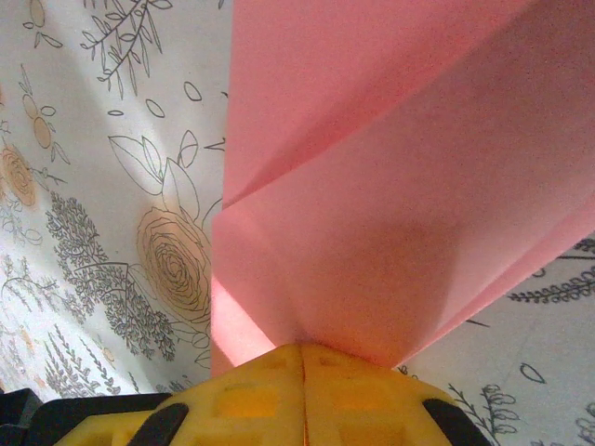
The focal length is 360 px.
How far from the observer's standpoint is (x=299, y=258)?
7.8 cm

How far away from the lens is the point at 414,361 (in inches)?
2.94

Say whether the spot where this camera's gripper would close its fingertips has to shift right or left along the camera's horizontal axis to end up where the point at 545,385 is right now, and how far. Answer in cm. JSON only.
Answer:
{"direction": "right", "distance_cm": 4.1}

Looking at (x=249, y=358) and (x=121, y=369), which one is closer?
(x=249, y=358)

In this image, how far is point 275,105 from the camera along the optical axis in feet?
0.231

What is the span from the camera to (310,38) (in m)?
0.061

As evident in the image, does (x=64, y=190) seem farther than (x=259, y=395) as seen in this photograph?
Yes

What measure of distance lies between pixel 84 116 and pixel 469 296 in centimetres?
12.0

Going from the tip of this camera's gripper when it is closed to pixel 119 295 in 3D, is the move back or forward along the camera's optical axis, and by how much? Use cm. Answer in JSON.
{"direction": "forward", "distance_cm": 4.9}

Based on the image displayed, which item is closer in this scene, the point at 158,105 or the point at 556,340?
the point at 556,340

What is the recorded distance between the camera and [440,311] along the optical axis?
64 mm

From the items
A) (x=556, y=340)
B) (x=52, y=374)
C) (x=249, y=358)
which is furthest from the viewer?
(x=52, y=374)

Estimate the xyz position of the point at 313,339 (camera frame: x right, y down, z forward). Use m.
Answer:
(0.003, 0.028, 0.086)

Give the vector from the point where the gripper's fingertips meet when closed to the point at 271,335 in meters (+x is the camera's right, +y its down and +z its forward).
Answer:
(-0.009, -0.006, 0.001)

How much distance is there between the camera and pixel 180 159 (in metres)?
0.095

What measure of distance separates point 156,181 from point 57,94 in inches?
2.06

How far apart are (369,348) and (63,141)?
0.406 feet

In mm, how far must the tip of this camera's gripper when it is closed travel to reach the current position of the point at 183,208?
52

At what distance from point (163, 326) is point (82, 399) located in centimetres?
3.2

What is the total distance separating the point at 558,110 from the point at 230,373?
2.82 inches

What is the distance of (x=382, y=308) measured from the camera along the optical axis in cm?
7.0

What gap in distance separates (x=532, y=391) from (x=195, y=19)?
98 mm

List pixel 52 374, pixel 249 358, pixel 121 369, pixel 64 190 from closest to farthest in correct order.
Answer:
pixel 249 358
pixel 64 190
pixel 121 369
pixel 52 374

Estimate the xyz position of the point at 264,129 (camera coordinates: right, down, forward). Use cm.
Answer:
(-0.7, -1.9, 7.4)

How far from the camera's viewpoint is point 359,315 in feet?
0.244

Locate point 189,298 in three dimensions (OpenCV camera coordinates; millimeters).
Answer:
(-35, 24, 115)

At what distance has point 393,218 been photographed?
62 millimetres
